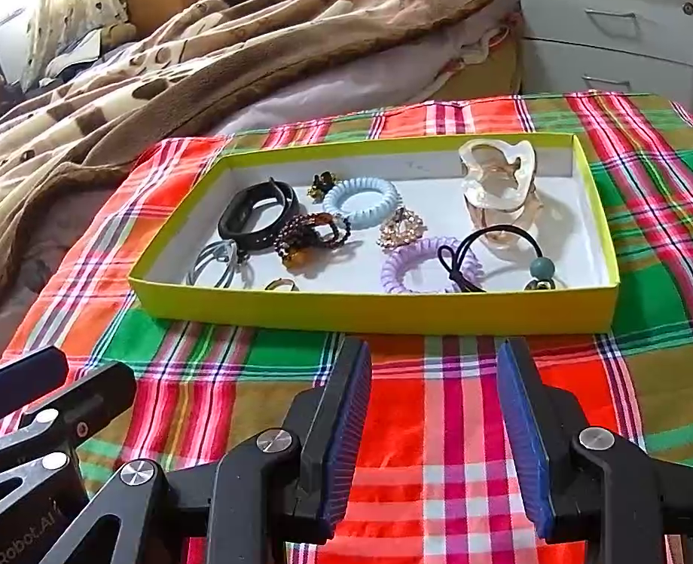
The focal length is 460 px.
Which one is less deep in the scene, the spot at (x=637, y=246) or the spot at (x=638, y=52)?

The spot at (x=637, y=246) is in front.

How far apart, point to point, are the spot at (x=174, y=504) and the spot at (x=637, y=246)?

Just about 26.5cm.

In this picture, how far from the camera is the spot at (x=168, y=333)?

27.7cm, roughly.

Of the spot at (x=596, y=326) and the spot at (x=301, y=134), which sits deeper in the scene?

The spot at (x=301, y=134) lies farther out.

